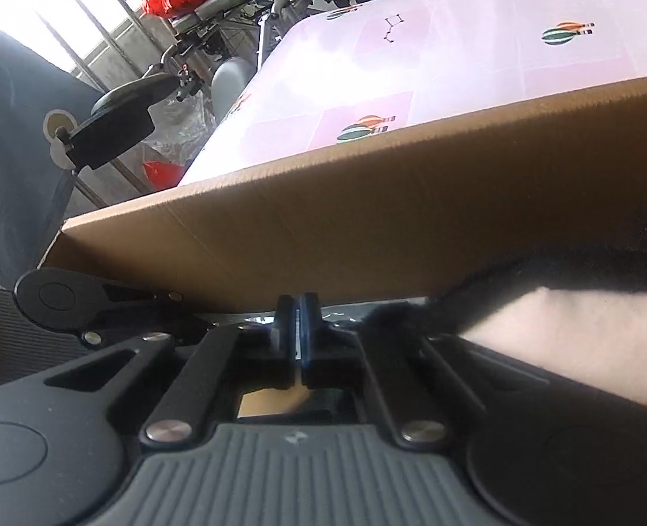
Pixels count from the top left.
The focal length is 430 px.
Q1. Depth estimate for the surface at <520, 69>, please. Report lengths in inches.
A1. 13.2in

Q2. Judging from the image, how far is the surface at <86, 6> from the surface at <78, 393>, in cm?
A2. 209.3cm

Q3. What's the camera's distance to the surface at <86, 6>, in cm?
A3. 148.2cm

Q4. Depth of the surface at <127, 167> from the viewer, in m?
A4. 1.785m

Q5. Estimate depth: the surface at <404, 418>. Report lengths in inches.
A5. 2.7in

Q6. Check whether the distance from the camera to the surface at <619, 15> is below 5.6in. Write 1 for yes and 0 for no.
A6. 0

